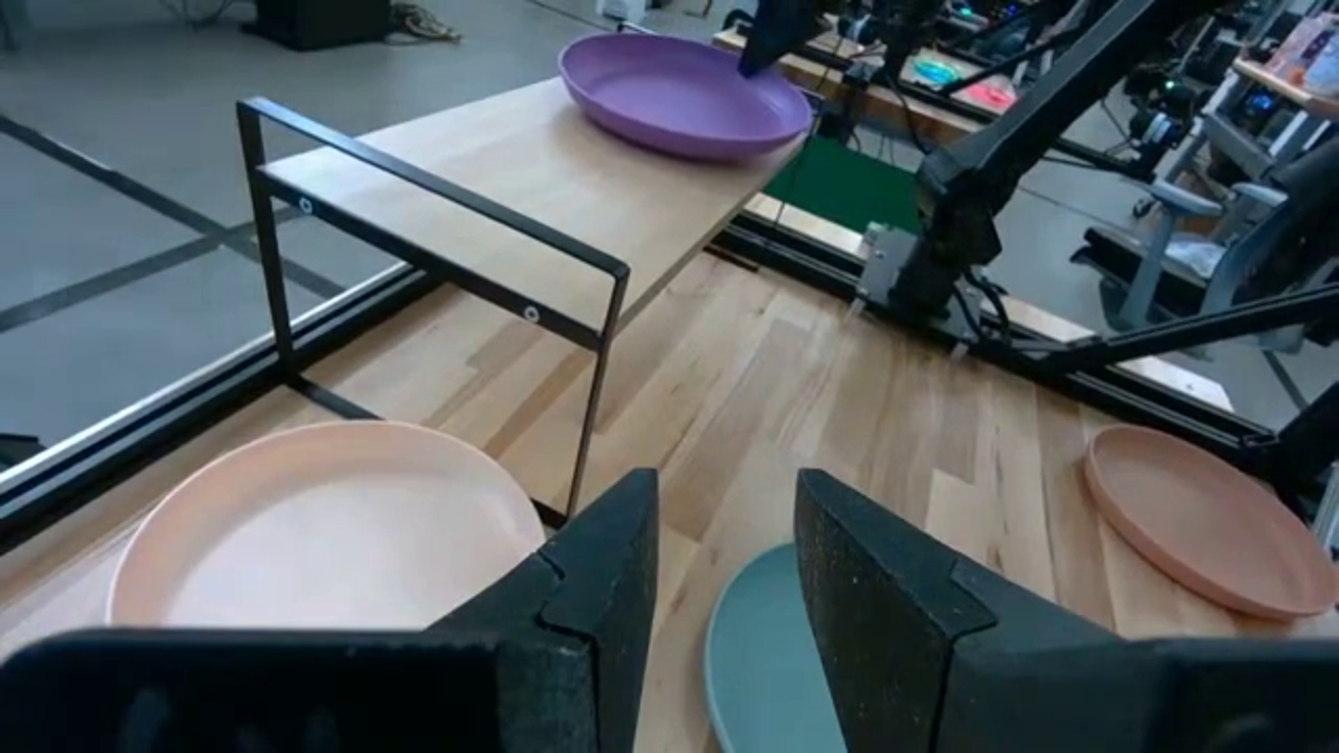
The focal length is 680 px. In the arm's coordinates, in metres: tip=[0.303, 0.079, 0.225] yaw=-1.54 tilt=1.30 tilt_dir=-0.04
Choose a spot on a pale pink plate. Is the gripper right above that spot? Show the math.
Pale pink plate: pixel (356, 521)
Going straight down, the gripper lands: below the image
Offset right in the image ≈ -0.131 m
Offset up in the image ≈ 0.171 m
Image right, in the arm's axes = (cos(yaw), sin(yaw)) = (cos(-1.54), sin(-1.54)) = (0.031, -1.000)
Image up, in the arm's axes = (-sin(yaw), cos(yaw)) = (1.000, 0.031)
Move = offset right × image right + offset up × image up = -0.131 × (0.031, -1.000) + 0.171 × (1.000, 0.031) = (0.167, 0.136) m
Target = tip + move = (0.303, 0.079) + (0.167, 0.136) = (0.470, 0.215) m
Distance to move = √(0.167² + 0.136²) = 0.215 m
Lined up (within 0.02 m)? 0.215 ≥ 0.02, so no
